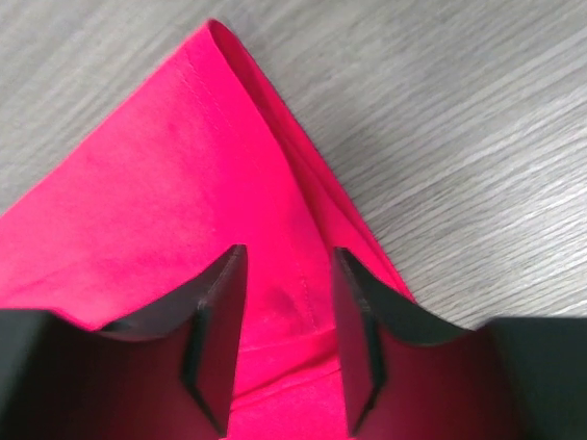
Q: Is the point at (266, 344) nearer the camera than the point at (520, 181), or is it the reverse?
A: The point at (520, 181)
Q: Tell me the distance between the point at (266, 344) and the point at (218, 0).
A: 0.153 m
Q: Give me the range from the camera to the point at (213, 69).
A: 0.167 m
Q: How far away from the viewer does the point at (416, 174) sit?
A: 0.157 m
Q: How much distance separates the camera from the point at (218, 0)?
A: 0.172 m
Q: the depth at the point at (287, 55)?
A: 0.166 m
